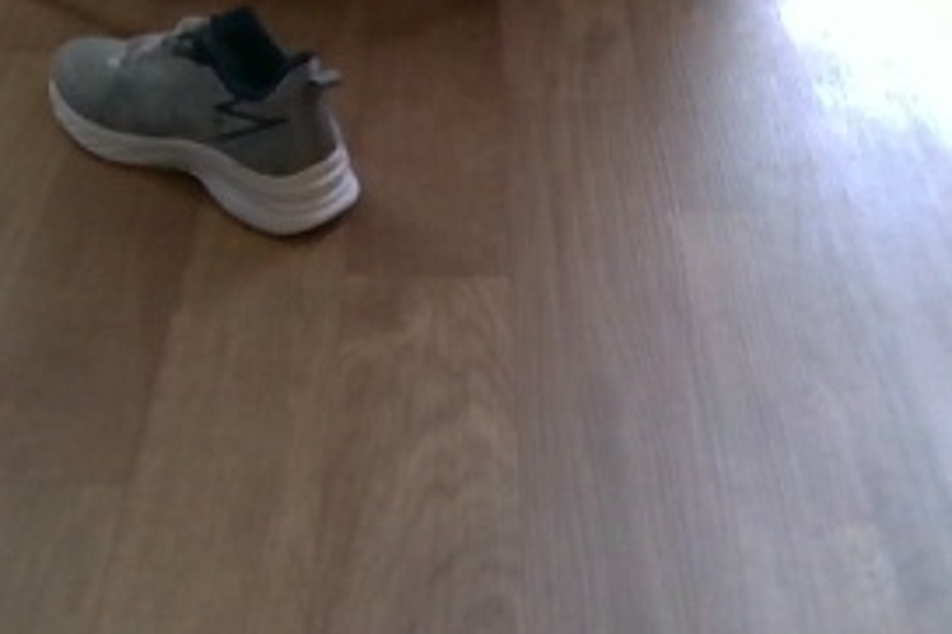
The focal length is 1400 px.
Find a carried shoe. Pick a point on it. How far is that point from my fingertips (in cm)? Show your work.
Where the fingertips would meet: pixel (543, 435), depth ~ 10.0 cm
Carried shoe: pixel (211, 103), depth ~ 93.7 cm
Ahead = object depth - fingertip depth = 93.7 - 10.0 = 83.7 cm
Right of the fingertips ~ -15.7 cm
Down from the fingertips ~ -3.5 cm
Distance = sqrt(ahead**2 + right**2 + down**2) = sqrt(83.7**2 + (-15.7)**2 + (-3.5)**2) = 85.2 cm
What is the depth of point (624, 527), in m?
0.727
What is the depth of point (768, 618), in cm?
68.0
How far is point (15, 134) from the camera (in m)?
1.038
